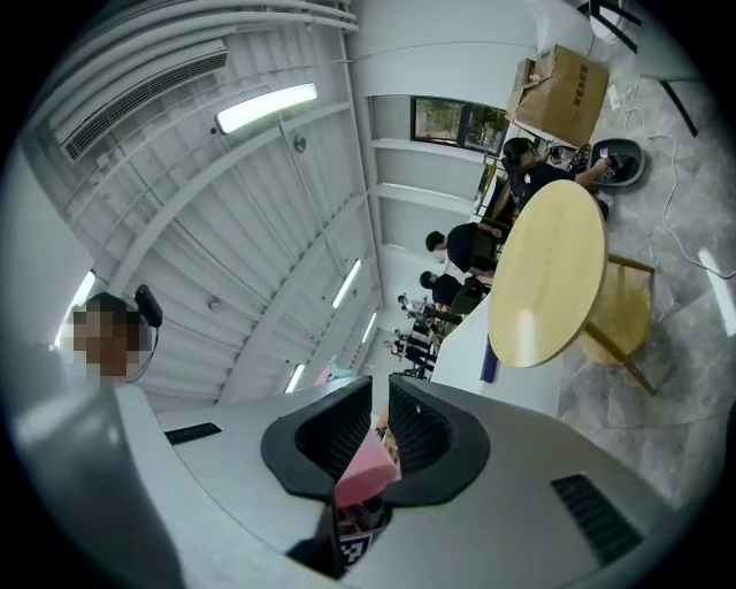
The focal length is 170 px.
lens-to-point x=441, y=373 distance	5.4 feet
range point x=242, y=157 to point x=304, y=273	5.1 feet
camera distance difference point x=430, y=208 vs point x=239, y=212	5.8 feet
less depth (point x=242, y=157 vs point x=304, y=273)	point x=242, y=157
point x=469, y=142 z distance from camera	6.2 feet
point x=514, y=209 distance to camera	5.6 feet
